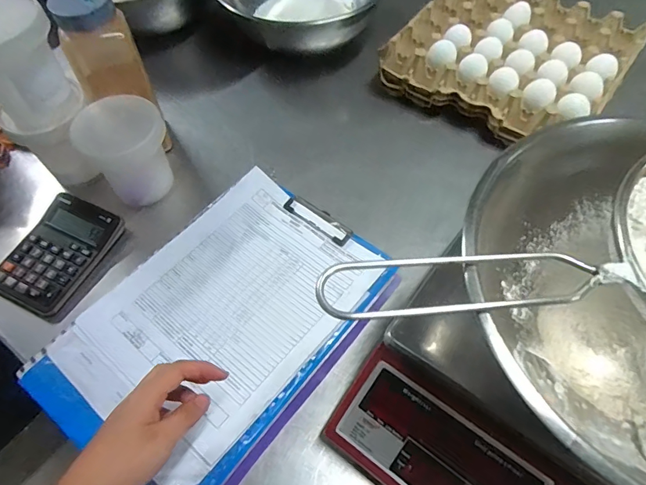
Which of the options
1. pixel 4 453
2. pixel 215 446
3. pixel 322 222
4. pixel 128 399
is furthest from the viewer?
pixel 4 453

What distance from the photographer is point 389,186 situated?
0.600 meters

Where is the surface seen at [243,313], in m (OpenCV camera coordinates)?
(-0.089, 0.079, 0.468)

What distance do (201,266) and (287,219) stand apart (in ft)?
0.393

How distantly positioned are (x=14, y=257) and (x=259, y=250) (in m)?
0.287

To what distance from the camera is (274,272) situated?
0.500m

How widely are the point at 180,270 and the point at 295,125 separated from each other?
0.994 ft

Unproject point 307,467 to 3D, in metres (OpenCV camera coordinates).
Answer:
(-0.016, 0.215, 0.400)

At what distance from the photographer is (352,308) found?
1.551ft

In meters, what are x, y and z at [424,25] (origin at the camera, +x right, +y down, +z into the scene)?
(0.154, -0.330, 0.684)

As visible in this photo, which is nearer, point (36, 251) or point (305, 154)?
point (36, 251)

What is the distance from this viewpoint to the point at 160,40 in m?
0.758

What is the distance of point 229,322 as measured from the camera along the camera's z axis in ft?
1.522

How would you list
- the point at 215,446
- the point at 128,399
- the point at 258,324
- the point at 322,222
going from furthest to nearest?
the point at 322,222
the point at 258,324
the point at 215,446
the point at 128,399

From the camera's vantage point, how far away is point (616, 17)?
67.2cm

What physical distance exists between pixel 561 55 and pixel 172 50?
2.059 ft

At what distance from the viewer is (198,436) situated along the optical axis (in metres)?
0.393

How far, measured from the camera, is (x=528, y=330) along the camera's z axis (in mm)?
352

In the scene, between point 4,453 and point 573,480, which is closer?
point 573,480

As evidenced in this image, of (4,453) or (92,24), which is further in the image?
(4,453)

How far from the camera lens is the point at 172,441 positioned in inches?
11.93

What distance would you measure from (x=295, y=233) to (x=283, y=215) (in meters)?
0.031

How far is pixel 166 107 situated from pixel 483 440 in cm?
61.5
